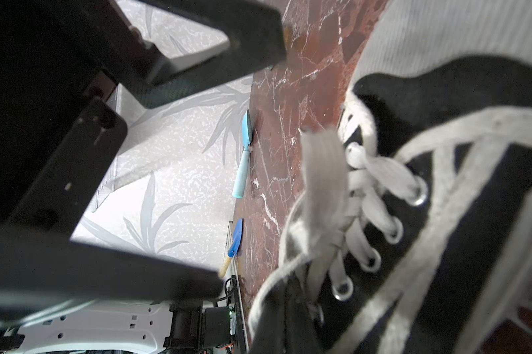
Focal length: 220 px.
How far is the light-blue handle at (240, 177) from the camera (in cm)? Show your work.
True size ≈ 10.8 cm
Opposite edges: (236, 197), (247, 149)
Size in the image = √((247 − 236)² + (197 − 149)²) = 49 px
Depth = focal length × true size ÷ size in the image = 220 × 10.8 ÷ 49 = 48.5 cm
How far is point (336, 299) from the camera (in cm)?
8.5
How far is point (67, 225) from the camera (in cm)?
8.2
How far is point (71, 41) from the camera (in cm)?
8.3
